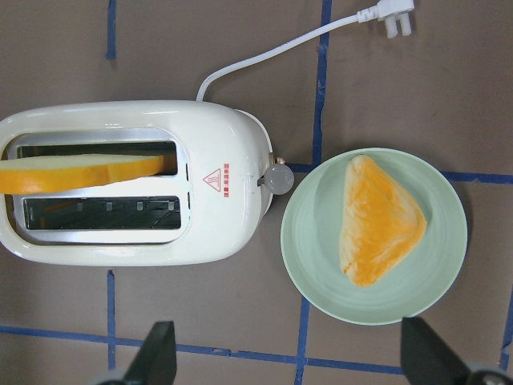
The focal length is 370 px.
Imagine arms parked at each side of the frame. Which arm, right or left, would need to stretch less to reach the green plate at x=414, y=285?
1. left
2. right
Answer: 2. right
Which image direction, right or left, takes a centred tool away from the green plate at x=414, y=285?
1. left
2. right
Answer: 1. left
